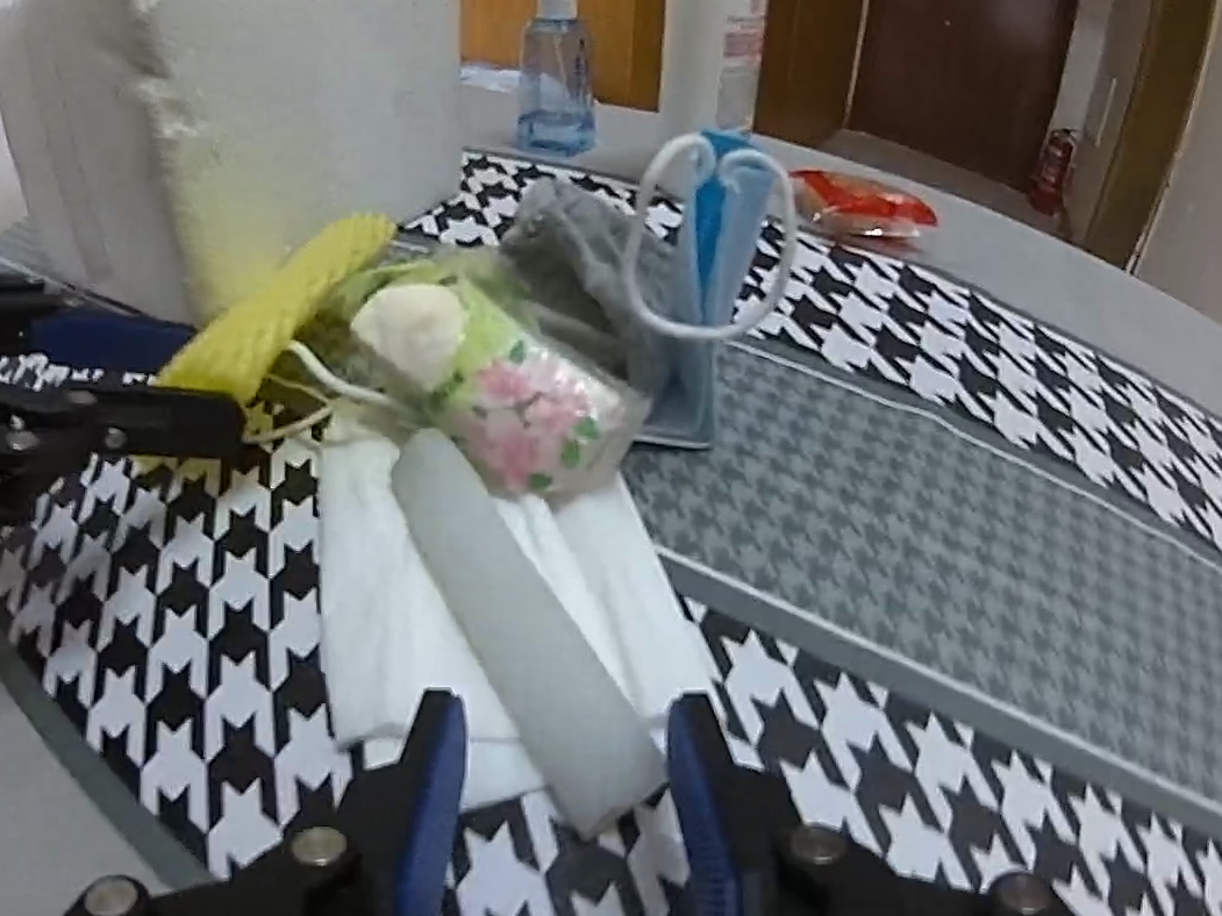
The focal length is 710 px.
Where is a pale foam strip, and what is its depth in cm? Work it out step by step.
Pixel: (515, 598)
Edge pixels: (474, 652), (562, 603)
Size in pixels = √((562 - 474)² + (652 - 603)²) = 101 px
True size ≈ 2.1 cm
Depth = focal length · true size / size in pixels = 710 · 2.1 / 101 = 14.8 cm
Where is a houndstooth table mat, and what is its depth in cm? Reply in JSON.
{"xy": [969, 550], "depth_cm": 18.3}
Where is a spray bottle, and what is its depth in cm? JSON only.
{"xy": [556, 72], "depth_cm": 35.9}
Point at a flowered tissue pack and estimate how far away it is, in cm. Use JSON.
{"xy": [528, 412], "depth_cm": 16.4}
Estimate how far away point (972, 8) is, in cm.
230.7
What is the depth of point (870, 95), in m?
2.924
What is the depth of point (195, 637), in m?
0.160
